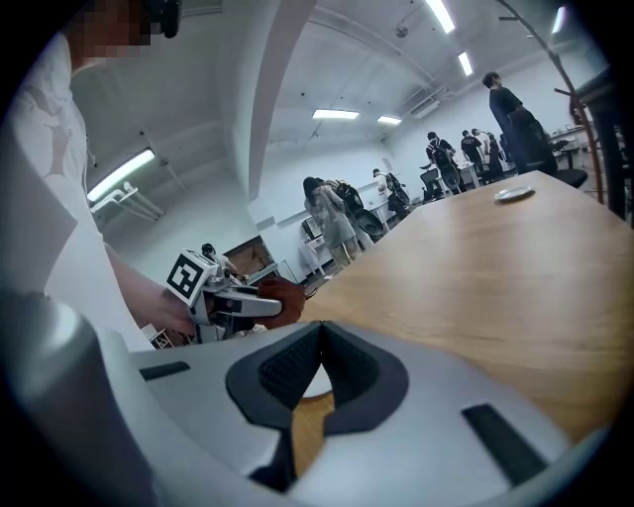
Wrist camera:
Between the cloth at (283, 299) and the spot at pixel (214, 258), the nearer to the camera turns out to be the cloth at (283, 299).
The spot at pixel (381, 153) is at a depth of 14 ft.
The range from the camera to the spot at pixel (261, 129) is 3 ft.
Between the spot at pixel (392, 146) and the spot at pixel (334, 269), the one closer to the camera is the spot at pixel (334, 269).
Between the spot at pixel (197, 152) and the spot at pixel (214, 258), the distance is 6 ft.
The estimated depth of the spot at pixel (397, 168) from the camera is 15 ft.
